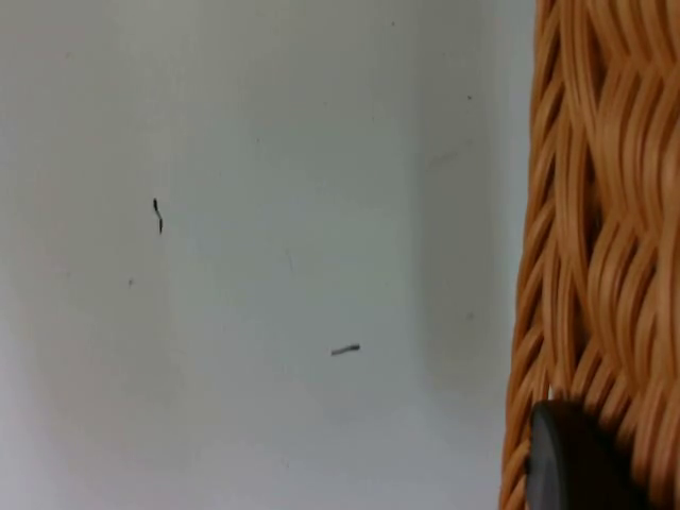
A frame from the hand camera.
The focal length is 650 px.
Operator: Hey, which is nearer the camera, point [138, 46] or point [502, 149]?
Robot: Point [138, 46]
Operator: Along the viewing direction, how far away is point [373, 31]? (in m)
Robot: About 0.276 m
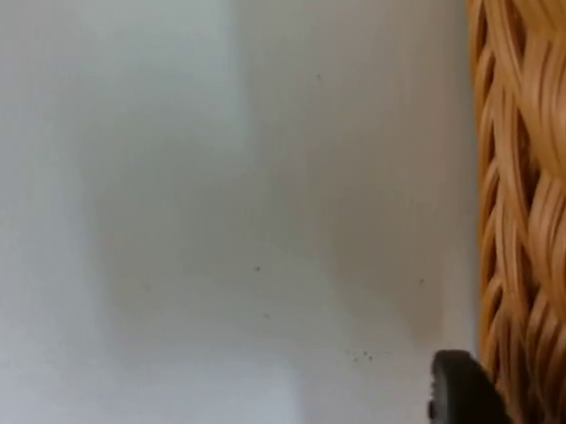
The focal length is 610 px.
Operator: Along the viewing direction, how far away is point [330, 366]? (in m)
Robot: About 0.130 m
